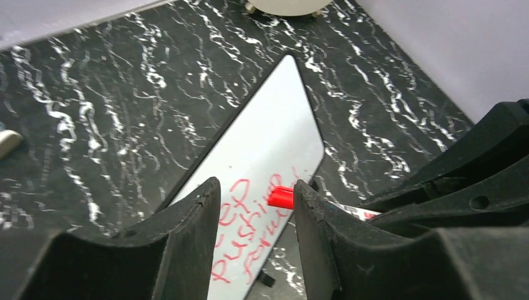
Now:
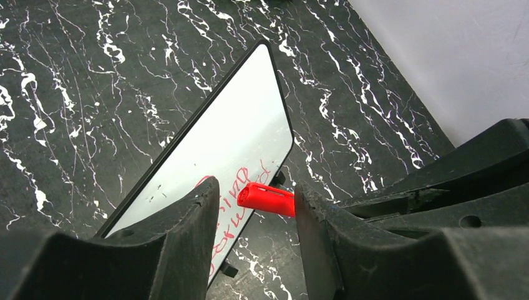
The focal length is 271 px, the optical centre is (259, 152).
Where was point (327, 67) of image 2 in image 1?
[354, 79]
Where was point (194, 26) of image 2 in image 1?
[225, 52]
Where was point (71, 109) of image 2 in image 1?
[120, 130]
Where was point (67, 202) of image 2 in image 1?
[115, 213]
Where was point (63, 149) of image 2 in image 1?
[112, 165]
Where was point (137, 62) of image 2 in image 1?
[176, 86]
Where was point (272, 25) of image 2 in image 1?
[298, 45]
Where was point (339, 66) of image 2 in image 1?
[366, 78]
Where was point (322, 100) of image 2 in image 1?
[352, 111]
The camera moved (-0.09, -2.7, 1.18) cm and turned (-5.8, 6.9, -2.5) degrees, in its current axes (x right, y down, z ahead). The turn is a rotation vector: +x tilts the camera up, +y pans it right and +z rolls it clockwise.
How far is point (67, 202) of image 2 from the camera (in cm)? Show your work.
Match in image 1: (115, 213)
Lens distortion: small
With the camera's turn undone = (115, 213) rotated by (5.8, -6.9, 2.5) degrees = (71, 181)
Parallax in y = 181 - 202 = -21 px
Pixels from centre = 181 - 152 = 29 px
Depth = (focal length * move down - pixels from centre * move ahead) / parallax = (271 * (-2.7) - 29 * 1.18) / (-21) = (-731.7 - 34.22) / (-21) = -765.92 / (-21) = 36.5 cm
